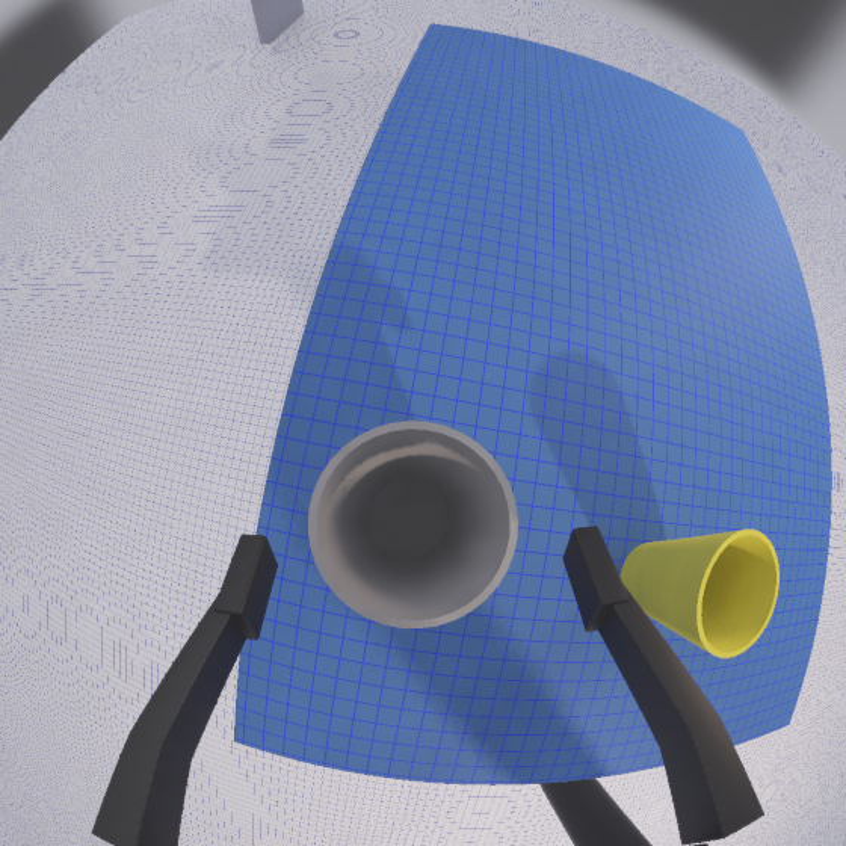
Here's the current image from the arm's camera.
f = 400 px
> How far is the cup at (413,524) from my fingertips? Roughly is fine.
4 in.
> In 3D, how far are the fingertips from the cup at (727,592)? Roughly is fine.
8 in.
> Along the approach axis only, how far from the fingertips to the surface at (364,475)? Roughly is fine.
2 in.
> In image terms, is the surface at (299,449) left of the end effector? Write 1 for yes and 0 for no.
1
